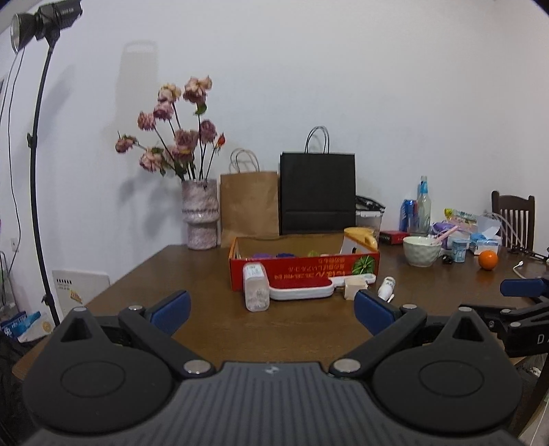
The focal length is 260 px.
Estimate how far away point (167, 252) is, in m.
0.83
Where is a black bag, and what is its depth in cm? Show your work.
Pixel: (317, 183)
Opposite edges: (280, 180), (355, 180)
Size in the image = 355 - 280 = 75 px
True size: about 25.7 cm
Distance = focal length * true size / size in the image = 260 * 25.7 / 75 = 89.1 cm
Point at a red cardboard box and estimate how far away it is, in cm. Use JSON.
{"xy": [328, 259], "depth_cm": 52.7}
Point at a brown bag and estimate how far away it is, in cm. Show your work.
Pixel: (248, 196)
Opposite edges: (220, 198), (278, 197)
Size in the image = sqrt((278 - 220)^2 + (198 - 197)^2) = 58 px
True size: about 21.1 cm
Distance = focal length * true size / size in the image = 260 * 21.1 / 58 = 94.6 cm
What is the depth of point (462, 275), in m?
0.54
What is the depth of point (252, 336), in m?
0.36
